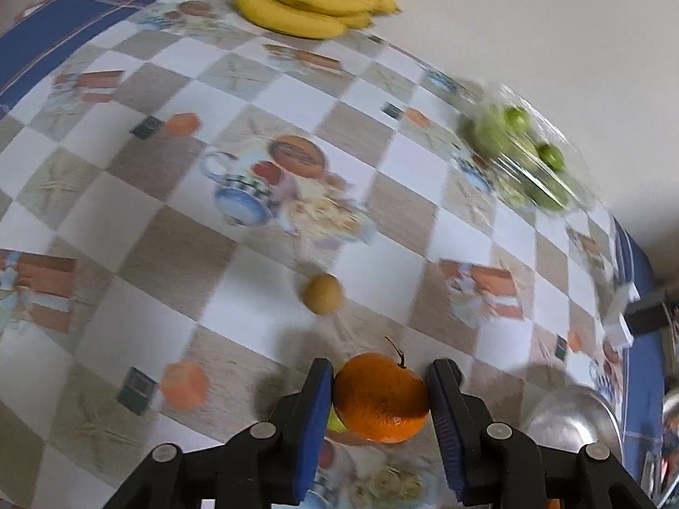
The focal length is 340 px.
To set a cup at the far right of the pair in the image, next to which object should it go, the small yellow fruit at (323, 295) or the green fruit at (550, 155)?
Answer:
The green fruit.
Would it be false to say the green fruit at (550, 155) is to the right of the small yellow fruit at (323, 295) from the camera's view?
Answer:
No.
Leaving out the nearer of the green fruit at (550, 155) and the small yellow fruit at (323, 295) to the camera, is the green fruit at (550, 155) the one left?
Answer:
Yes.
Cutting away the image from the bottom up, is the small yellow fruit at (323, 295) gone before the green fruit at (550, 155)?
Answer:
Yes.
